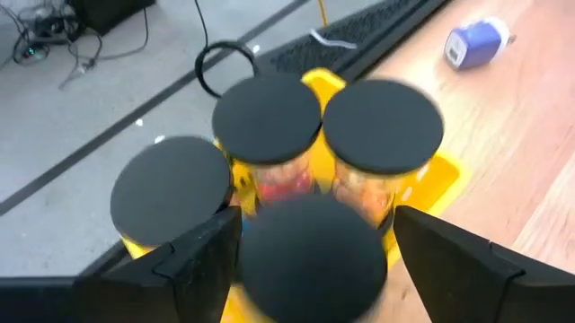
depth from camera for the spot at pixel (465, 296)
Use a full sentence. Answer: In this image, the depth of the spot at pixel (465, 296) is roughly 70 mm.
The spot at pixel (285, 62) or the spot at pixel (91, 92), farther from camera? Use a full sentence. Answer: Seen from the camera, of the spot at pixel (285, 62) and the spot at pixel (91, 92) the further one is the spot at pixel (91, 92).
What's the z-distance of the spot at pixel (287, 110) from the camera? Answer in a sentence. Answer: The distance from the camera to the spot at pixel (287, 110) comes out to 119 mm.
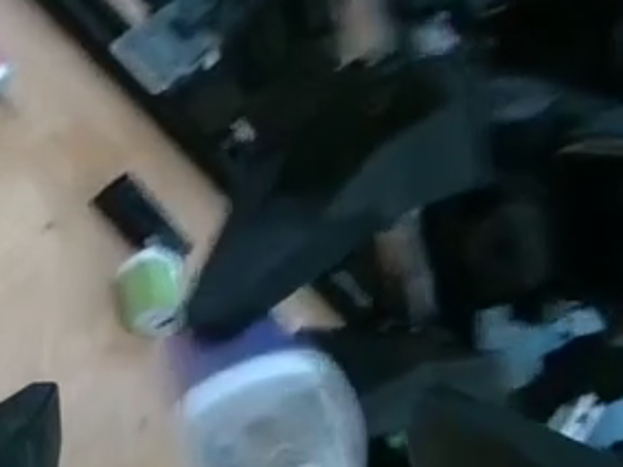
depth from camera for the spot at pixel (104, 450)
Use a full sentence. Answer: In this image, the depth of the spot at pixel (104, 450) is roughly 285 mm.
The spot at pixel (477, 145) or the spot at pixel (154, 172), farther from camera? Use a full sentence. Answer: Seen from the camera, of the spot at pixel (477, 145) and the spot at pixel (154, 172) the further one is the spot at pixel (154, 172).
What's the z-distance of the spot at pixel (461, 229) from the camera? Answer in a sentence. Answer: The distance from the camera to the spot at pixel (461, 229) comes out to 198 mm.
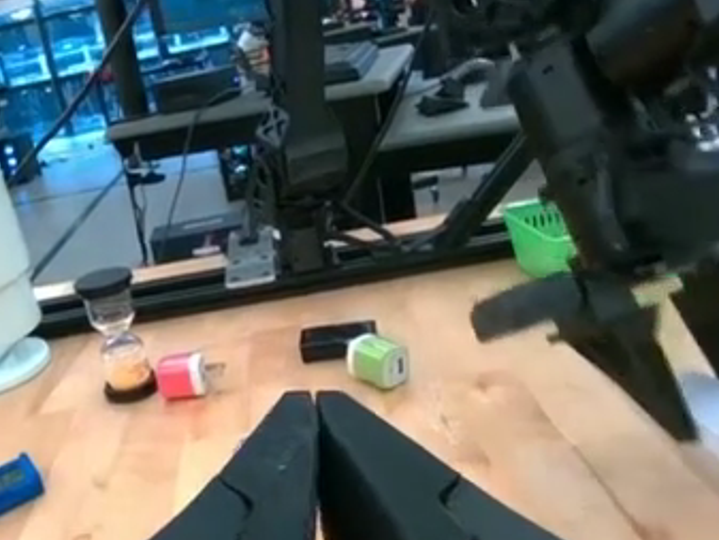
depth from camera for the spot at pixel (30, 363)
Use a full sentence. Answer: In this image, the depth of the spot at pixel (30, 363) is roughly 586 mm.
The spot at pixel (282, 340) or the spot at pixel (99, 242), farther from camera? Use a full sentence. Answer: Seen from the camera, of the spot at pixel (282, 340) and the spot at pixel (99, 242) the further one is the spot at pixel (99, 242).
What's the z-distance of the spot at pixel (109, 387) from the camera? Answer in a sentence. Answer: The distance from the camera to the spot at pixel (109, 387) comes out to 528 mm.
